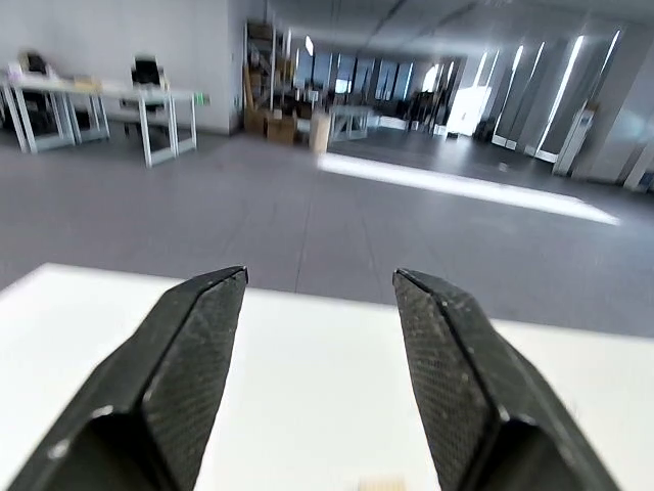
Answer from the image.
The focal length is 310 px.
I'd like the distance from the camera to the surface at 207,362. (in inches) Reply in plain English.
2.8 inches from the camera.
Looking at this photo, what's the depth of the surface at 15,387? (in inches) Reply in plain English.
The camera is 11.5 inches from the surface at 15,387.
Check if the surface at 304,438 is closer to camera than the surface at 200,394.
No
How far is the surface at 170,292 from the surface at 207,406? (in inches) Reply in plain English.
The distance is about 1.1 inches.
